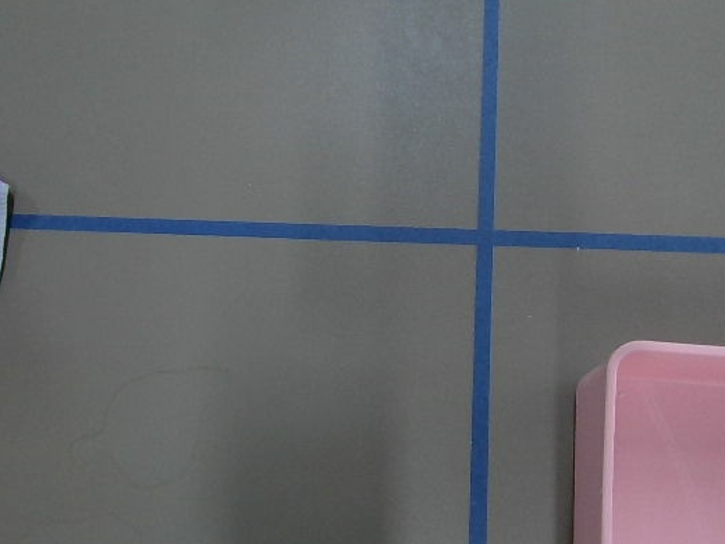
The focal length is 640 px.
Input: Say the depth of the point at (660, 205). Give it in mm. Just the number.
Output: 398
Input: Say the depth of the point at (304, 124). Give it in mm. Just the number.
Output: 430
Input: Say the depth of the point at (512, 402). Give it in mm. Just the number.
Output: 384
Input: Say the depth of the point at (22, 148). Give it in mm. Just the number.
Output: 445
